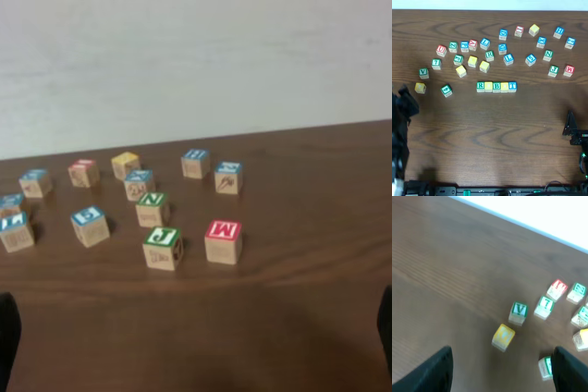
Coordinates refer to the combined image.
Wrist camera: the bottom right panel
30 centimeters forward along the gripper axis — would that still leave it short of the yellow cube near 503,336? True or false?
false
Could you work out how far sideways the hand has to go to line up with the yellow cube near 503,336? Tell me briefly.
From here, 0.5 centimeters right.
